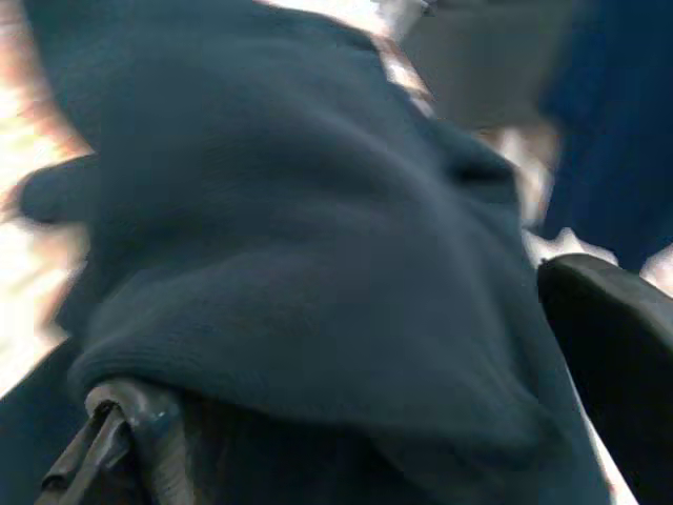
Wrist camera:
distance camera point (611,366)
0.074 meters

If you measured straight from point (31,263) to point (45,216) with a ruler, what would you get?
0.020 meters

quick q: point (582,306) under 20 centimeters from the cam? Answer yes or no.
Yes

